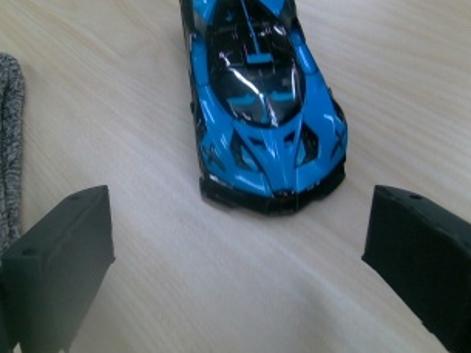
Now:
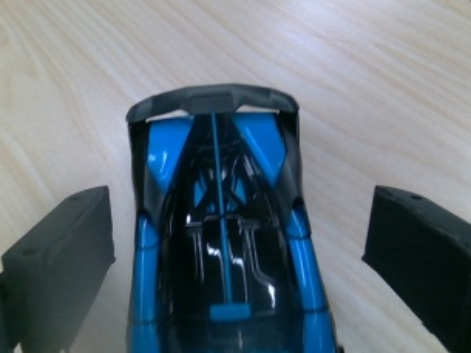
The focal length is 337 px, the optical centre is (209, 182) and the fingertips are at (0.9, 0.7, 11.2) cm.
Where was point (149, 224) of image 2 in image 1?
[198, 37]
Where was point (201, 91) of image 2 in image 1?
out of view
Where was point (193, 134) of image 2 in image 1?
out of view
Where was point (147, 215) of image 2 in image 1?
[196, 31]
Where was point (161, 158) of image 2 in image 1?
[202, 2]
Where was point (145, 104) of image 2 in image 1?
out of view
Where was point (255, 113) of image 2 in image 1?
out of view
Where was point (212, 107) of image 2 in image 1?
out of view
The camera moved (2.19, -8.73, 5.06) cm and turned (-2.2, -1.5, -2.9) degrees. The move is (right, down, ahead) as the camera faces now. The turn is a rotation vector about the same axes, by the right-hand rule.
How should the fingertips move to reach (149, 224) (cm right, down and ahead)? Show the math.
Match in image 1: (198, 37)
Lens distortion: small
With the camera's turn undone = (198, 37) rotated by (2.2, 1.5, 2.9) degrees = (215, 21)
Disparity in y = 21 - 224 = -203 px
Pixels from centre = 21 - 182 = -161 px
Depth = (focal length * move down - pixels from centre * move ahead) / disparity = (337 * (-8.73) - (-161) * 5.06) / (-203) = (-2942.01 - (-814.66)) / (-203) = -2127.35 / (-203) = 10.5 cm
Right of the camera = (x - centre x) * depth / focal length = (149 - 209) * 10.5 / 337 = -1.9 cm
Down from the camera = (y - centre y) * depth / focal length = (224 - 182) * 10.5 / 337 = 1.3 cm
From the fingertips = (right, down, depth) - fingertips = (-1.9, 1.3, 10.5) - (0.9, 0.7, 11.2) = (-2.8, 0.6, -0.7) cm
Would closing now pinch that exact spot? maybe
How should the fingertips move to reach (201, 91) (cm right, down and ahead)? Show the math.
Match in image 1: out of view, so can't triangulate
Estimated depth: about 13.5 cm
Right of the camera = (x - centre x) * depth / focal length = (201 - 209) * 13.5 / 337 = -0.3 cm
Down from the camera = (y - centre y) * depth / focal length = (91 - 182) * 13.5 / 337 = -3.6 cm
From the fingertips = (right, down, depth) - fingertips = (-0.3, -3.6, 13.5) - (0.9, 0.7, 11.2) = (-1.2, -4.3, 2.3) cm
Would closing now pinch that exact spot? no
